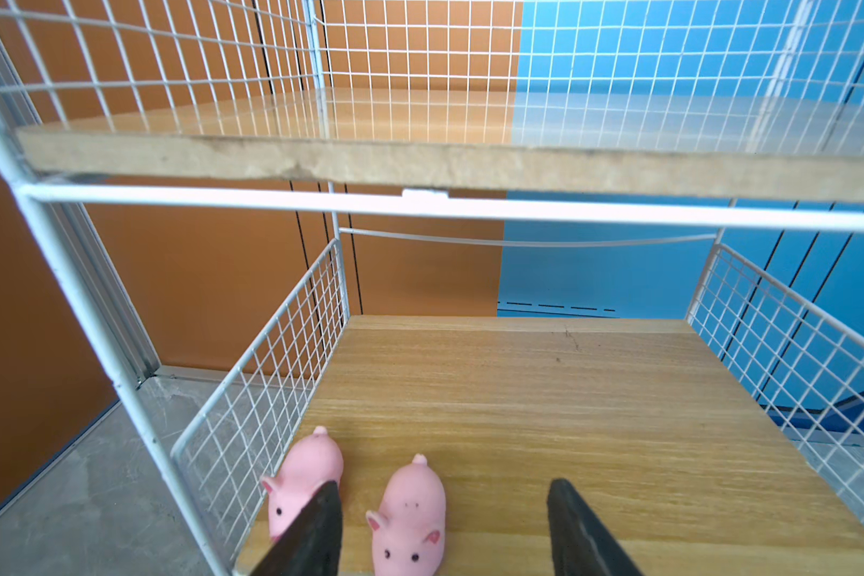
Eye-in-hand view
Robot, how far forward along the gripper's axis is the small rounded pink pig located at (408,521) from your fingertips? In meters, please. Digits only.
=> 0.035
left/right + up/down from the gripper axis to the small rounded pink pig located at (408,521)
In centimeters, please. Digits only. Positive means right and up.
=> -1.4, -6.5
